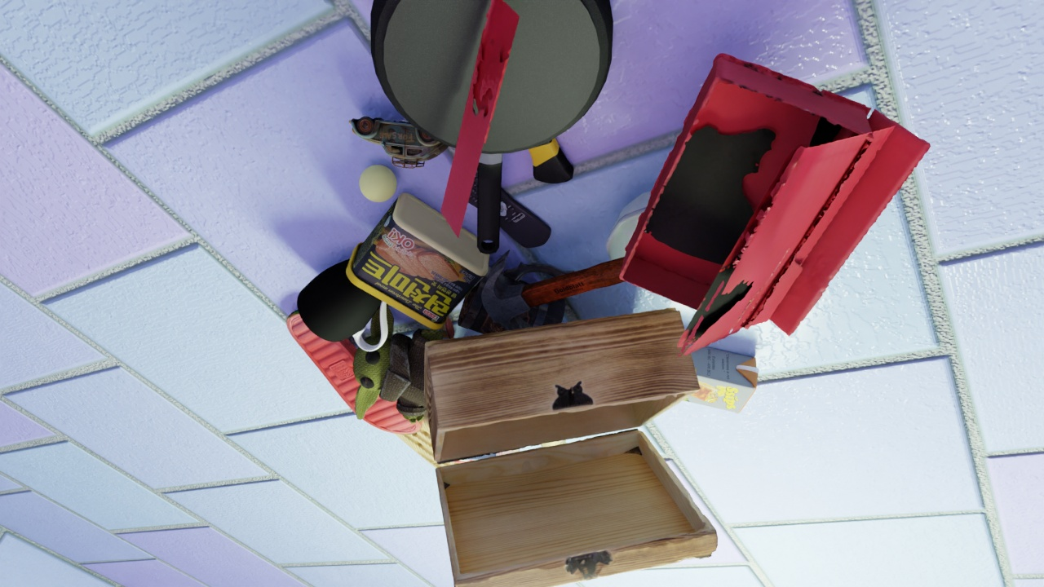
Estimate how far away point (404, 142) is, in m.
0.722
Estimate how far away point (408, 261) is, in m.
0.819
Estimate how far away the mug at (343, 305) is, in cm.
93.3
